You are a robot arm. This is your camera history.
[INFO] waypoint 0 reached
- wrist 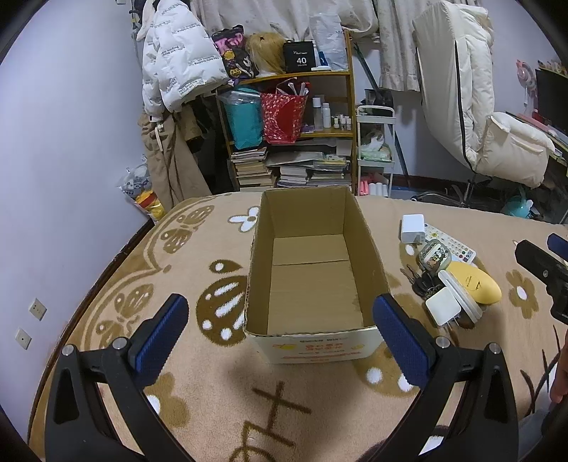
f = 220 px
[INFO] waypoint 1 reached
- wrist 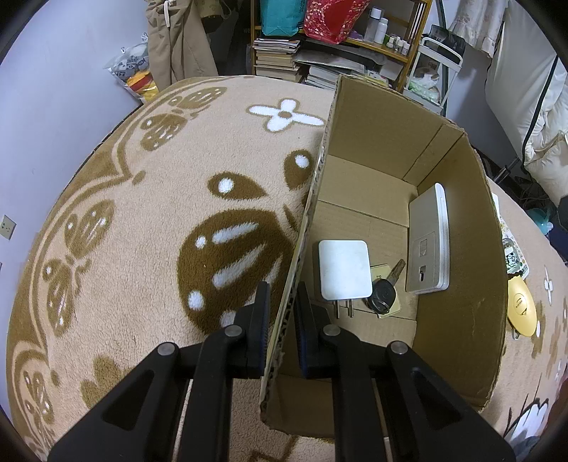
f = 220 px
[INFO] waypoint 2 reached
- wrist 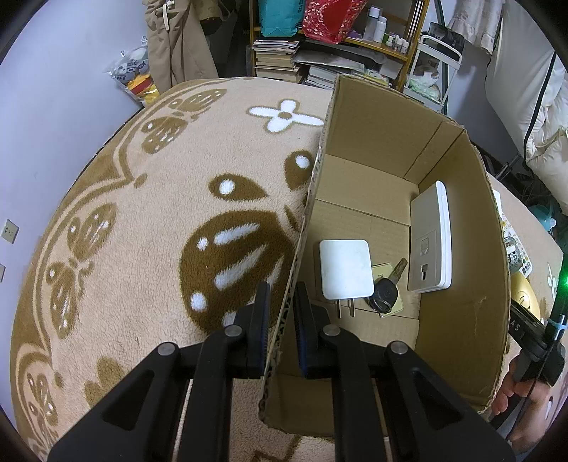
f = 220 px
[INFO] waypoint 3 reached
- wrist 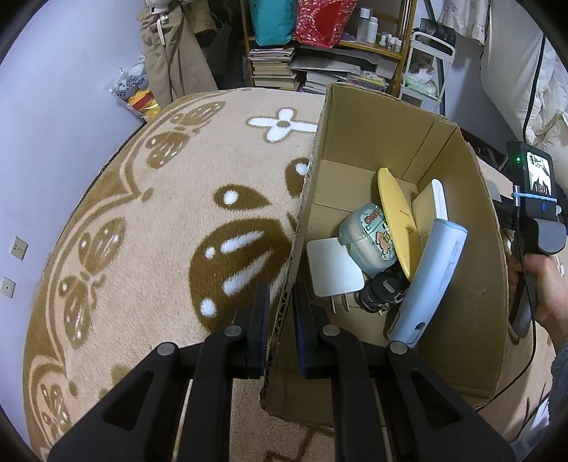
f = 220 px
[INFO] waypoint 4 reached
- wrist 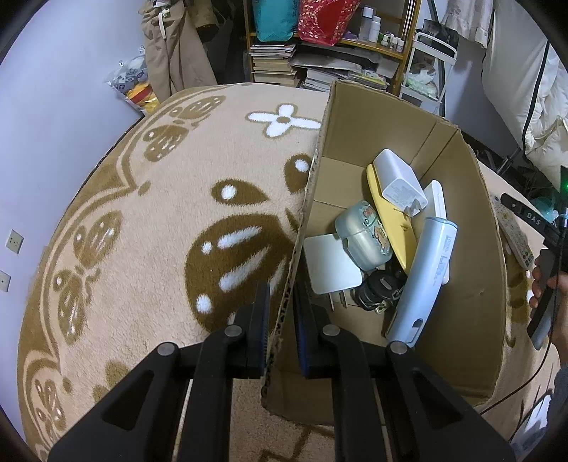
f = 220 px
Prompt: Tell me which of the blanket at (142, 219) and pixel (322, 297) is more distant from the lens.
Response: the blanket at (142, 219)

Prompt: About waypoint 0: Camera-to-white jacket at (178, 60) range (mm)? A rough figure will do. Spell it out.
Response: five hundred eighty-two millimetres

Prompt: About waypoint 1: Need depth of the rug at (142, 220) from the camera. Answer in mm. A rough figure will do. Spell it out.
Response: two hundred four millimetres

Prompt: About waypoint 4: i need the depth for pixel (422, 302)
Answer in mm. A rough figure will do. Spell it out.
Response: one hundred thirty-seven millimetres

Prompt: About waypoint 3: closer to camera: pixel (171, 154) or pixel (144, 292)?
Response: pixel (144, 292)

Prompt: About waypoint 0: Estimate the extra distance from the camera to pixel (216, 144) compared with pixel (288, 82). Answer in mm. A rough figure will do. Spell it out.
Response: three hundred eighty-four millimetres

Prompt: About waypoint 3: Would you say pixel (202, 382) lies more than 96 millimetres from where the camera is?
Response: nope

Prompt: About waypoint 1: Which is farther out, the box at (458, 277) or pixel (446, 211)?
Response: pixel (446, 211)

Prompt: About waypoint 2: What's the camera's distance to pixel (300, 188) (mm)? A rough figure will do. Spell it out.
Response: two hundred twenty-six millimetres

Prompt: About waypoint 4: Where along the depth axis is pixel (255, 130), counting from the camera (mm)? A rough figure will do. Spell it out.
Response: two hundred eighty-five millimetres

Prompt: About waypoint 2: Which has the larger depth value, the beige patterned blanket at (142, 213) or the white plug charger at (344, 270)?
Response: the beige patterned blanket

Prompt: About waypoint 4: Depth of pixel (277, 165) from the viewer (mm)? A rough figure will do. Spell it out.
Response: two hundred fifty millimetres

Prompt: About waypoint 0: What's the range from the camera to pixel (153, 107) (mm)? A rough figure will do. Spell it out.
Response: seven hundred seventy-eight millimetres

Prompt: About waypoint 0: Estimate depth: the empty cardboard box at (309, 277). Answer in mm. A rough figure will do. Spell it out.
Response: three hundred forty-nine millimetres

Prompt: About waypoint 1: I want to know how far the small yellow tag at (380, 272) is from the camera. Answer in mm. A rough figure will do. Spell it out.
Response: one hundred ninety-two millimetres

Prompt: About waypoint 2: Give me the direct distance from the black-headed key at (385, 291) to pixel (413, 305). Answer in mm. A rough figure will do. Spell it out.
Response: forty-five millimetres

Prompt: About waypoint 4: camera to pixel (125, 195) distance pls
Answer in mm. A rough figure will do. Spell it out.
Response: two hundred forty-seven millimetres

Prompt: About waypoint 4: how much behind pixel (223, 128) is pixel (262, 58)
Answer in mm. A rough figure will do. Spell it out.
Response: four hundred fifty-one millimetres

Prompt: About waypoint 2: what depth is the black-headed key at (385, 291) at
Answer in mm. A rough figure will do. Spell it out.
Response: one hundred seventy millimetres

